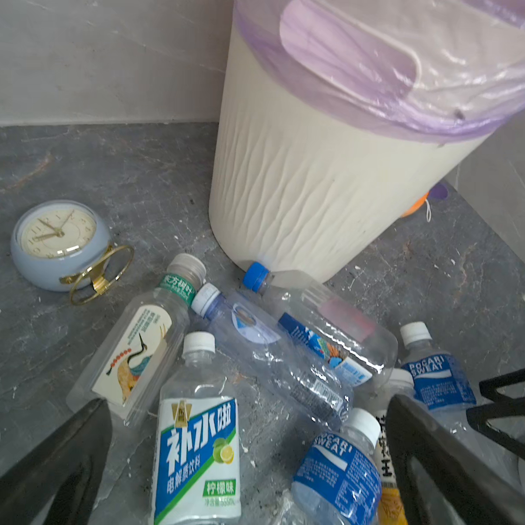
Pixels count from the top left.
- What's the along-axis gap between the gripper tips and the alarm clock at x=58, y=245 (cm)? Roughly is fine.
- 19 cm.
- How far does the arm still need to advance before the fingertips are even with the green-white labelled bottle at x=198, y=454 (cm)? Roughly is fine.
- 7 cm.
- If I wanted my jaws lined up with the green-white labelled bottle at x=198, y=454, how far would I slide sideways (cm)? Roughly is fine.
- 4 cm to the left.
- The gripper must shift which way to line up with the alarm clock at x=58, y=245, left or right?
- Left.
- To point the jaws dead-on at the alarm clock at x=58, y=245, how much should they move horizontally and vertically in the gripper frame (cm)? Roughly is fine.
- 18 cm to the left, 4 cm down.
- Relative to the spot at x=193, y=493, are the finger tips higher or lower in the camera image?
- Higher.
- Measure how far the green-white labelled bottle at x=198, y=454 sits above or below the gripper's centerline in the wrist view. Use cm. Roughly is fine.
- 13 cm down.
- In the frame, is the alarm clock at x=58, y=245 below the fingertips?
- No.
